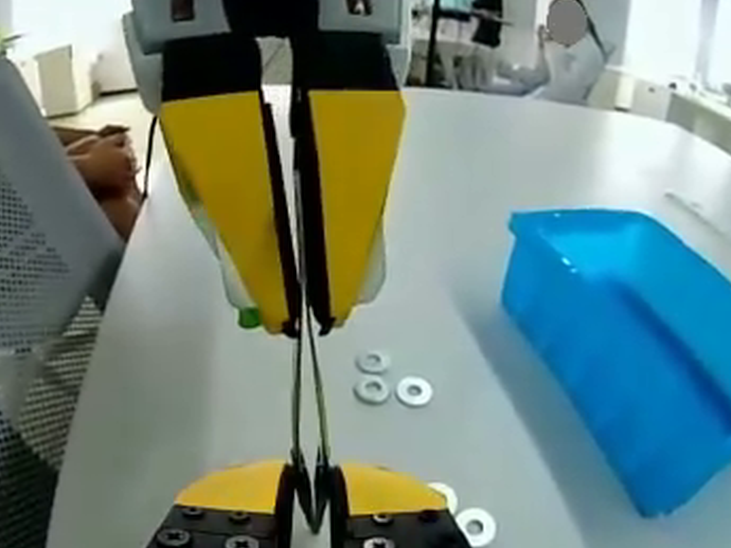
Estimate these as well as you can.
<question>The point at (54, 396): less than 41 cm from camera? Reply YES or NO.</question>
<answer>YES</answer>
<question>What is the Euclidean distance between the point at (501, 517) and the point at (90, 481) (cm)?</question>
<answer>15.4 cm</answer>
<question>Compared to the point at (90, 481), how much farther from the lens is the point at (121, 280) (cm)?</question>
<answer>10.5 cm</answer>
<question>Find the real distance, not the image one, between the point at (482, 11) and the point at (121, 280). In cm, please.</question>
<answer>201.7 cm</answer>
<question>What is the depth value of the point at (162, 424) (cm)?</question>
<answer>16.1 cm</answer>
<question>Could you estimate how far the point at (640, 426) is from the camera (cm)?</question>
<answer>14.6 cm</answer>
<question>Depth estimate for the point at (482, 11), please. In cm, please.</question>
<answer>172.3 cm</answer>
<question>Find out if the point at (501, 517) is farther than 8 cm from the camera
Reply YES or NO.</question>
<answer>YES</answer>
